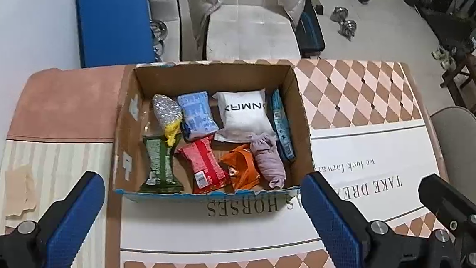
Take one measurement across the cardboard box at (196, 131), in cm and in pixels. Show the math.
Real span ≈ 34.8 cm
Opposite edges: (115, 134), (308, 127)
Span in pixels = √((308 − 115)² + (134 − 127)²) = 193 px
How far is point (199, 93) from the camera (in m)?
0.542
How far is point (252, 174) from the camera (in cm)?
43.9
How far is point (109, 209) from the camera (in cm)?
45.6
